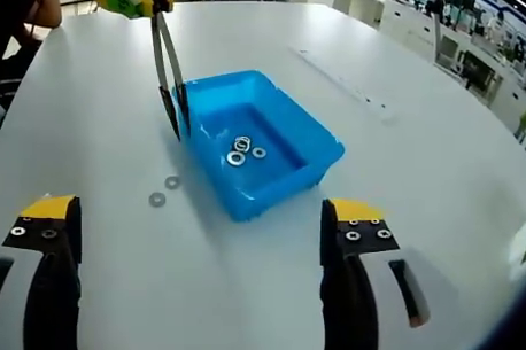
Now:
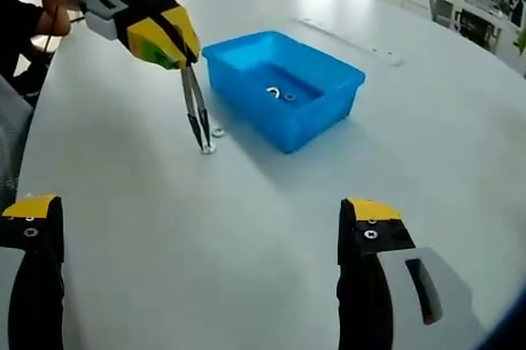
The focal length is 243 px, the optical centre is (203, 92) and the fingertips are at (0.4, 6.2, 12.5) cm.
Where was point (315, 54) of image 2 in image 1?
[297, 111]
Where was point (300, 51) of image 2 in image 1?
[282, 102]
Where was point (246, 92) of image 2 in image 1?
[209, 145]
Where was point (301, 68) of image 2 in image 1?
[280, 120]
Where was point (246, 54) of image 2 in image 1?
[223, 94]
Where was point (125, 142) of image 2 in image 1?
[82, 172]
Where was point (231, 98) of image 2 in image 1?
[194, 140]
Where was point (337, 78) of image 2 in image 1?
[313, 147]
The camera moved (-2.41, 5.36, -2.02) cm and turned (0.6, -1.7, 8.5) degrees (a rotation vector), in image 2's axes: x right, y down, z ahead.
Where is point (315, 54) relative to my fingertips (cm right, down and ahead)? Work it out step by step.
Same point in image 1: (297, 111)
Lens distortion: too large to triangulate
Depth by eye ≈ 27.9 cm
Right of the camera ≈ 14.0 cm
Down from the camera ≈ -4.8 cm
From the fingertips = (right, down, depth) - fingertips = (14.0, -4.8, 27.9) - (0.4, 6.2, 12.5) = (13.6, -11.0, 15.4) cm
Between the fingers? no
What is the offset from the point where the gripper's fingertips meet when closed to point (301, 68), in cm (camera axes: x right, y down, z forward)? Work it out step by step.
Same point in image 1: (280, 120)
Lens distortion: small
Corrected for the turn = (280, 120) rotated by (-0.6, 1.7, -8.5) degrees = (292, 111)
Parallax in y = 111 - 68 = 43 px
Pixels from centre = 111 - 92 = 19 px
Depth = (focal length × move down - pixels from centre × move ahead) / parallax = (243 × 5.36 - 19 × (-2.02)) / 43 = (1302.48 - (-38.38)) / 43 = 1340.86 / 43 = 31.2 cm
Right of the camera ≈ 13.4 cm
Down from the camera ≈ -3.3 cm
From the fingertips = (right, down, depth) - fingertips = (13.4, -3.3, 31.2) - (0.4, 6.2, 12.5) = (13.0, -9.5, 18.7) cm
Between the fingers? no
